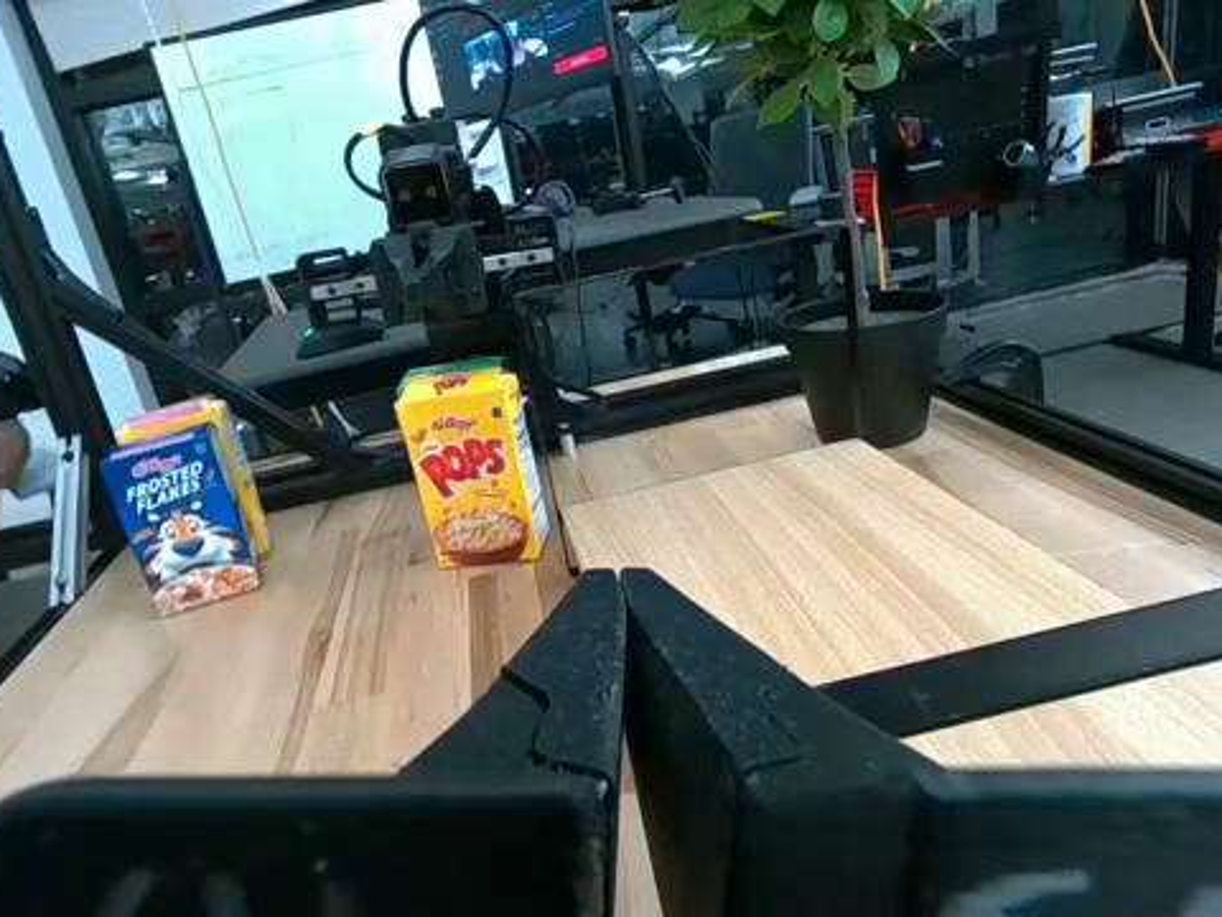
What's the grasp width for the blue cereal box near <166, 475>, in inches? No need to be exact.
The blue cereal box near <166, 475> is roughly 3 in across.
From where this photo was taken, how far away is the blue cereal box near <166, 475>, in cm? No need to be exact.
The depth of the blue cereal box near <166, 475> is 57 cm.
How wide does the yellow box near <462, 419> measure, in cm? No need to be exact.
The breadth of the yellow box near <462, 419> is about 8 cm.
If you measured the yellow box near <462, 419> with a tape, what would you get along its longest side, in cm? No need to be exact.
A ruler laid along the yellow box near <462, 419> would read about 13 cm.
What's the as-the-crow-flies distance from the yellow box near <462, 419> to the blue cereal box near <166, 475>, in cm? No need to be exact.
The estimated distance from the blue cereal box near <166, 475> to the yellow box near <462, 419> is 21 cm.
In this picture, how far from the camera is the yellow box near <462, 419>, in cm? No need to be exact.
Measured from the camera, the yellow box near <462, 419> is 53 cm away.
